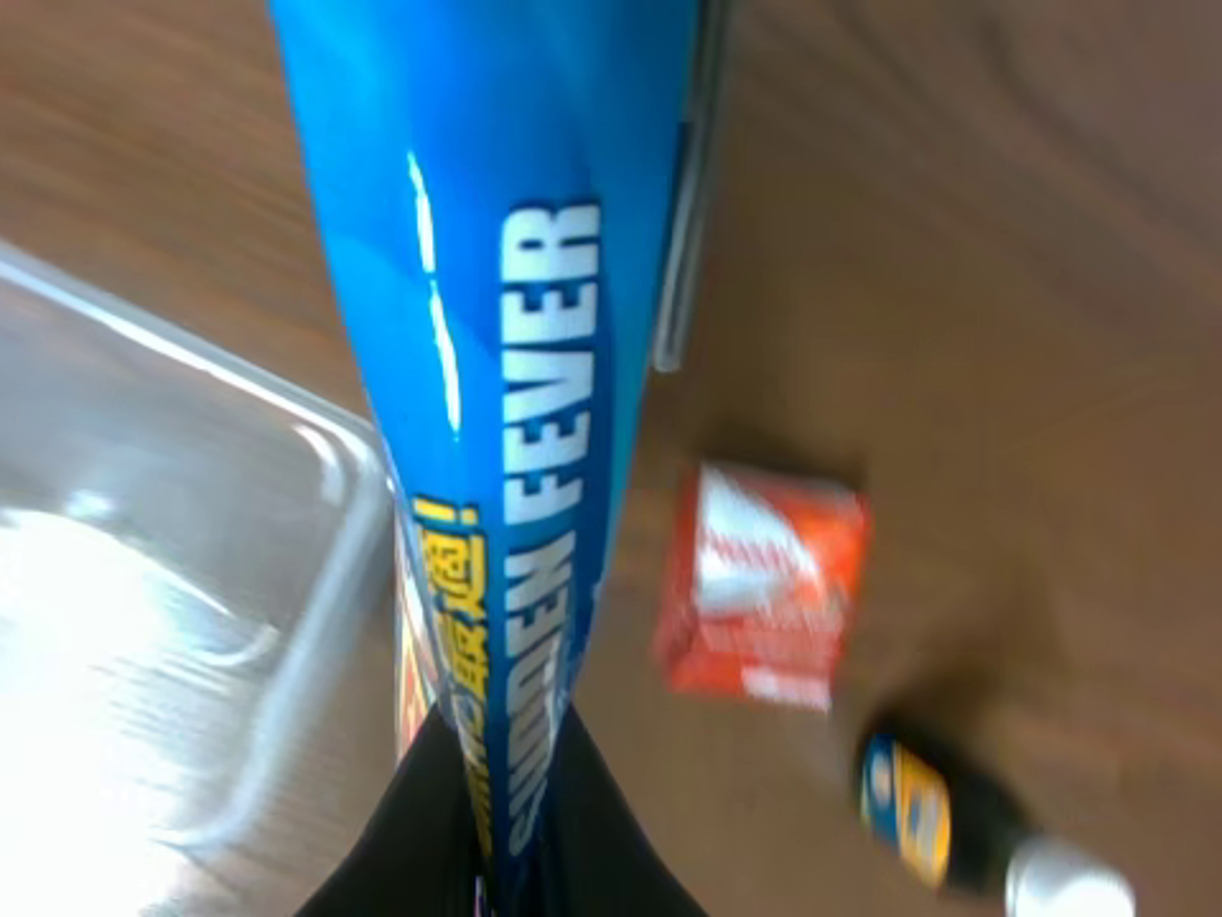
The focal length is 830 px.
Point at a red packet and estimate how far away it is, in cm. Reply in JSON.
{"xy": [767, 556], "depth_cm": 31.5}
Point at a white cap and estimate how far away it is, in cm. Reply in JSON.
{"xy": [1060, 882], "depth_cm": 25.9}
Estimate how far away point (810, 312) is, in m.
0.346
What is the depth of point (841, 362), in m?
0.350
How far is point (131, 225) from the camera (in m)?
0.309
